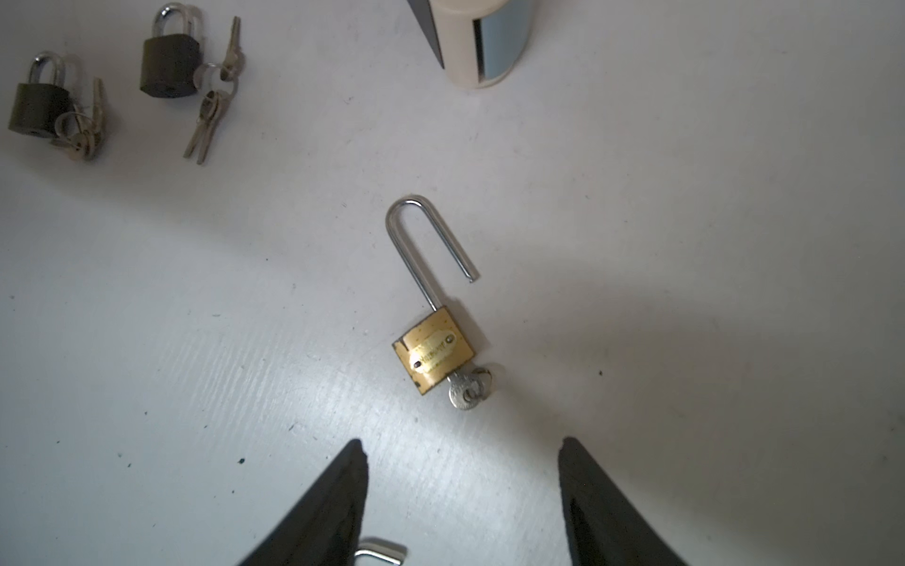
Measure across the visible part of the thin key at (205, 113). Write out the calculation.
True span ≈ 3.7 cm
Opposite edges: (191, 154), (214, 91)
Span in the image = √((214 - 191)² + (154 - 91)²) = 67 px
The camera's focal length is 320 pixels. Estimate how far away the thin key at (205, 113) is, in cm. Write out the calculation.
Depth = focal length · true span / span in the image = 320 · 3.7 / 67 = 17.7 cm
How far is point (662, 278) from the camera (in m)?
0.139
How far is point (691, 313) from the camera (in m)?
0.136
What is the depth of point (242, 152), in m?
0.180
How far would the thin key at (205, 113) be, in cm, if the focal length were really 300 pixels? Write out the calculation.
Depth = focal length · true span / span in the image = 300 · 3.7 / 67 = 16.6 cm
